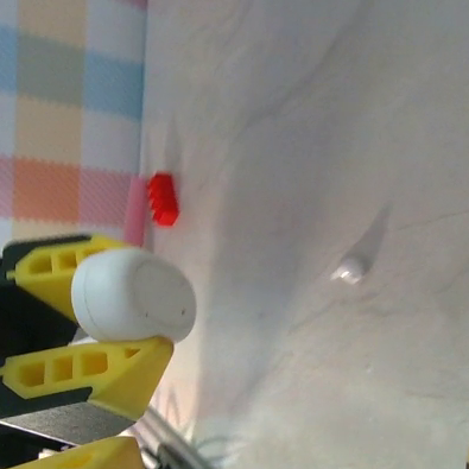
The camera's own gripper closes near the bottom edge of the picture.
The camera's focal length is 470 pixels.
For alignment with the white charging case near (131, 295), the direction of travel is left.
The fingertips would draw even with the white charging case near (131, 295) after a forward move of 0.094 metres.
